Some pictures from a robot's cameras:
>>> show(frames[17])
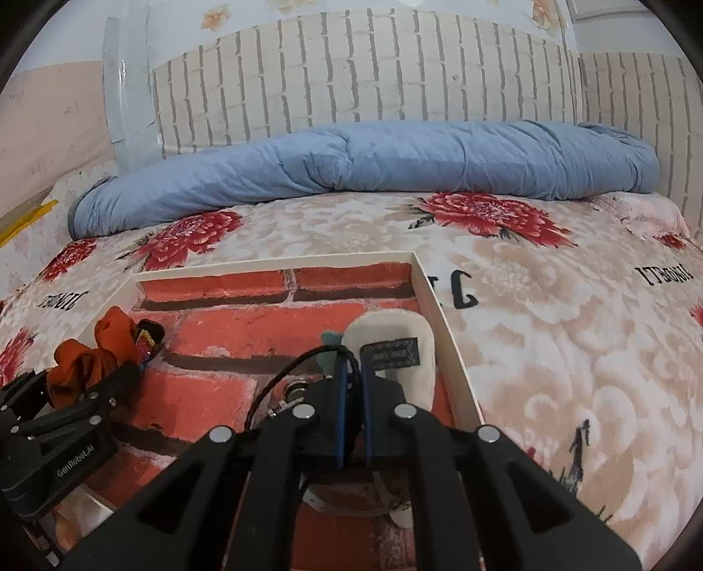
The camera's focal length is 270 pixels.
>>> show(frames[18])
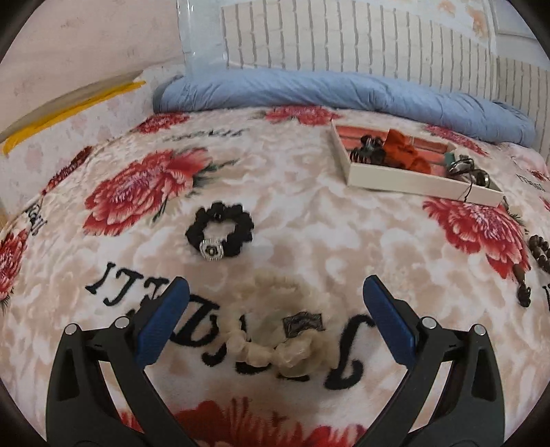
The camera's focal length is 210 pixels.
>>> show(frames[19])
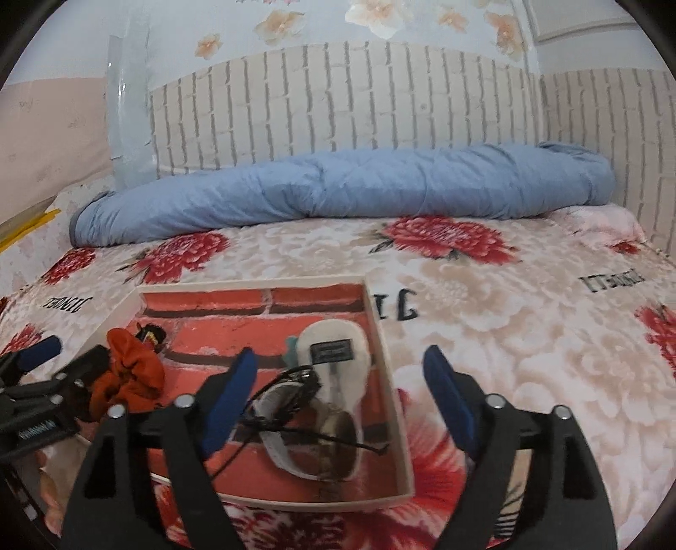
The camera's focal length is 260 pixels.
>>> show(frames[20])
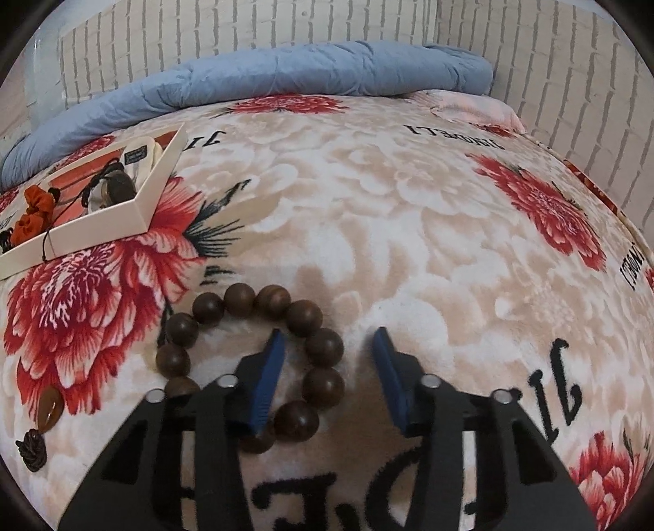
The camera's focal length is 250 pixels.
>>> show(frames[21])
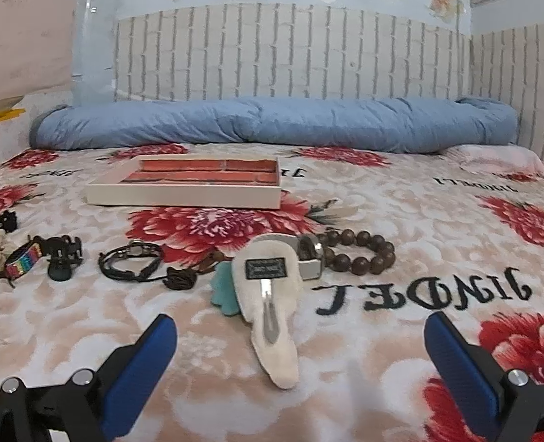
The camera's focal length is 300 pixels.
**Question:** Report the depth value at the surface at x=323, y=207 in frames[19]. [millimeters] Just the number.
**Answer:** 598

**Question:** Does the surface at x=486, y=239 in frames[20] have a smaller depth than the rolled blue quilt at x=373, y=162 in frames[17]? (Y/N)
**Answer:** Y

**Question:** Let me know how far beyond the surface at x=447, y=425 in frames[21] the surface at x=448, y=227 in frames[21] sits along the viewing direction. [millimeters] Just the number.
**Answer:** 270

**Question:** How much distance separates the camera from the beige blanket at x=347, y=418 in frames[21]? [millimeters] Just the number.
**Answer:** 139

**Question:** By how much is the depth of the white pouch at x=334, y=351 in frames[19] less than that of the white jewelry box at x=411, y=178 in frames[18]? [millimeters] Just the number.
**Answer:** 52

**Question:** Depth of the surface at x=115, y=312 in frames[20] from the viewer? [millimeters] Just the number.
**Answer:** 125

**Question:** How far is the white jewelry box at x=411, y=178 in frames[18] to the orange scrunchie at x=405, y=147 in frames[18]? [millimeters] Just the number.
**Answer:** 84

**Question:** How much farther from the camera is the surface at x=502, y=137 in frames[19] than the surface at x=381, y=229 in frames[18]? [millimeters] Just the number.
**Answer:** 657

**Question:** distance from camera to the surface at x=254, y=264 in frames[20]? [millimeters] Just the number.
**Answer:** 159

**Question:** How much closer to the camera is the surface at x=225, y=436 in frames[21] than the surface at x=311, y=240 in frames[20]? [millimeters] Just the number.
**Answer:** 45

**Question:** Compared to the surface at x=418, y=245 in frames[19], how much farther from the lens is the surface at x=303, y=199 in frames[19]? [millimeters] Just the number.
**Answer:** 137

